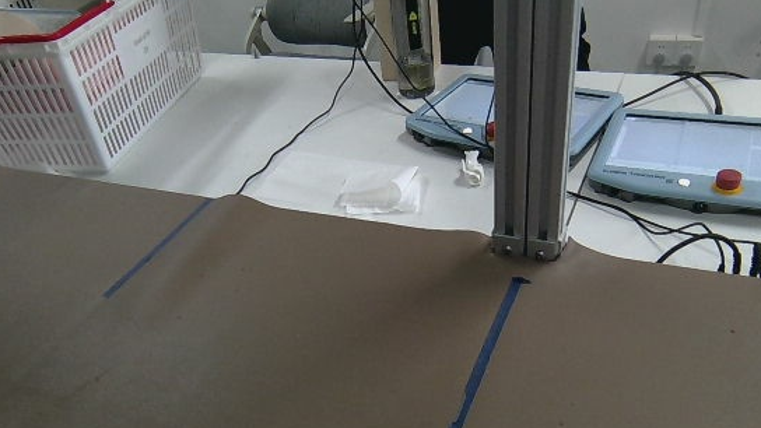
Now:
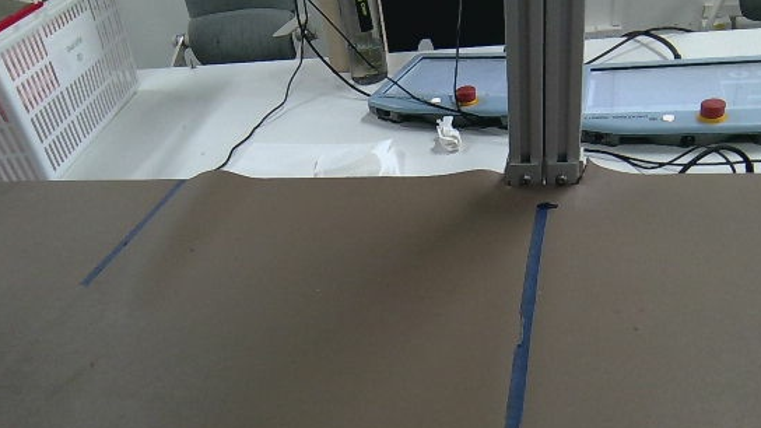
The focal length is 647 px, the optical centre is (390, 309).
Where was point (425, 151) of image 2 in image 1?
[449, 182]
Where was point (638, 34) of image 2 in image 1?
[689, 75]
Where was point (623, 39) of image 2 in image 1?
[674, 79]
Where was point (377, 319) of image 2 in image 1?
[340, 374]
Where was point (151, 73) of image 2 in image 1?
[216, 59]
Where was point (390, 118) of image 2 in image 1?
[424, 141]
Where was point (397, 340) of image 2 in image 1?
[352, 399]
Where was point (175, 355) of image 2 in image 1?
[165, 381]
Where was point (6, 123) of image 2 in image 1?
[70, 113]
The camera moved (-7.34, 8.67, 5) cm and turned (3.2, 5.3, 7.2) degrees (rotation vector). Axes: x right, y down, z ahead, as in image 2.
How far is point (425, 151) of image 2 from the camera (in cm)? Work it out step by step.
Match in image 1: (449, 182)
Lens distortion: small
Corrected for the turn = (449, 182) rotated by (-3.2, -5.3, -7.2) degrees = (375, 217)
Parallax in y = 217 − 151 = 66 px
Pixels from centre = 217 − 309 = -92 px
Depth = (focal length × move down − pixels from centre × move ahead) ÷ parallax = (647 × 8.67 − (-92) × 5) ÷ 66 = (5609.49 − (-460)) ÷ 66 = 6069.49 ÷ 66 = 92.0 cm
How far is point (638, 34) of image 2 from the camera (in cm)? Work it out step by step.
Match in image 1: (689, 75)
Lens distortion: small
Corrected for the turn = (689, 75) rotated by (-3.2, -5.3, -7.2) degrees = (587, 92)
Parallax in y = 92 − 34 = 58 px
Pixels from centre = 92 − 309 = -217 px
Depth = (focal length × move down − pixels from centre × move ahead) ÷ parallax = (647 × 8.67 − (-217) × 5) ÷ 58 = (5609.49 − (-1085)) ÷ 58 = 6694.49 ÷ 58 = 115.4 cm
